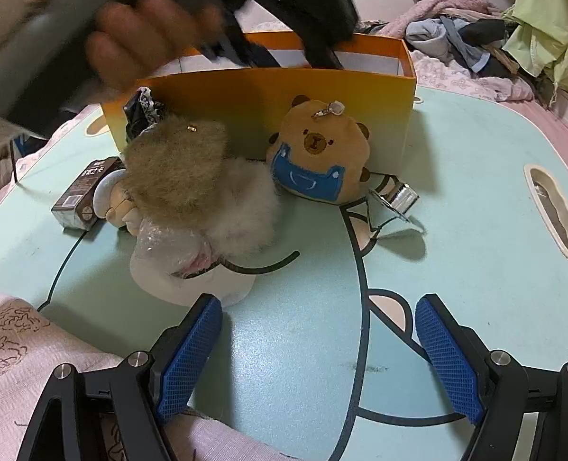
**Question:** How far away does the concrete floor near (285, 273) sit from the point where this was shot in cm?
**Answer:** Not found

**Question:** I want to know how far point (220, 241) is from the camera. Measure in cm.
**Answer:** 12.8

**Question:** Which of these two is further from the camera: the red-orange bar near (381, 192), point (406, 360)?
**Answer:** Red-orange bar not found

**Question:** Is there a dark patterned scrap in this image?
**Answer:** Yes

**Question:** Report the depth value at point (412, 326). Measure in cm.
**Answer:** 10.8

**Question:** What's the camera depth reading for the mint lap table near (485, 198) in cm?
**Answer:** 15.2

